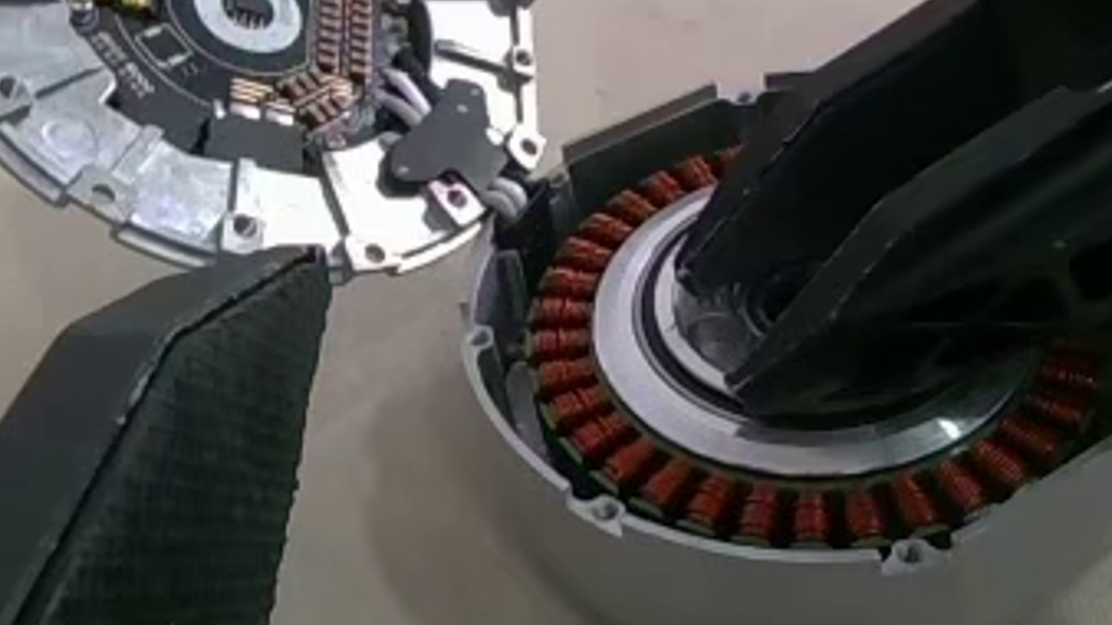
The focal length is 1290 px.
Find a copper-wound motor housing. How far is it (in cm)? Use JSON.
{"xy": [761, 554], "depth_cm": 13.4}
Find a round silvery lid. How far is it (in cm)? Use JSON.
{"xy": [212, 14], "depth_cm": 18.2}
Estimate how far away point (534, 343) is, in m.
0.173
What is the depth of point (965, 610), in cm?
14.2
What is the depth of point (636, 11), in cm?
27.1
